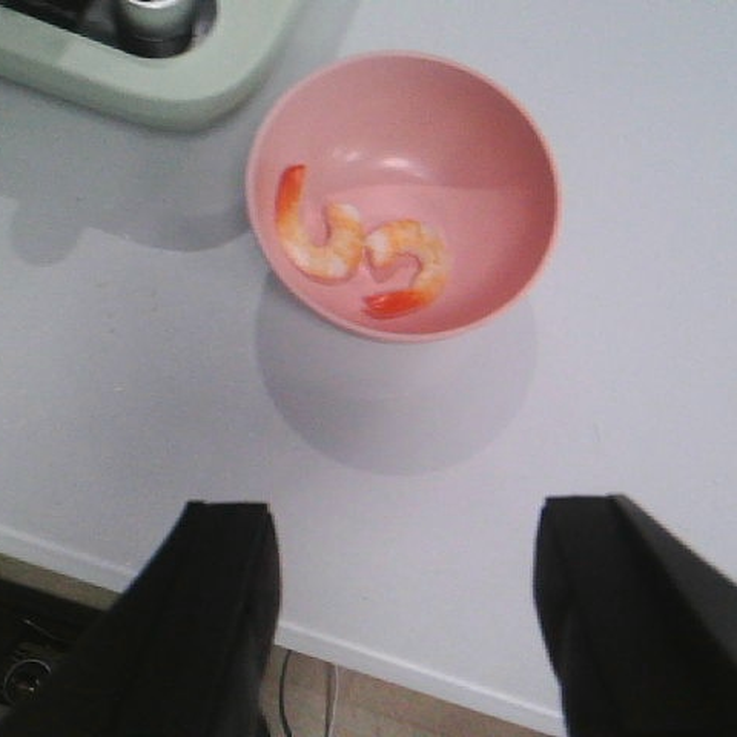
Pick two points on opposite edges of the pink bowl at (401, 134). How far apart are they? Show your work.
Real size ≈ 13.0 cm
Opposite edges: (295, 87), (511, 303)
Size in pixels = √((511 − 295)² + (303 − 87)²) = 305 px
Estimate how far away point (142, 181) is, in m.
0.368
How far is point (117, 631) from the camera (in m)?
0.083
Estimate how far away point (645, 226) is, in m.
0.399
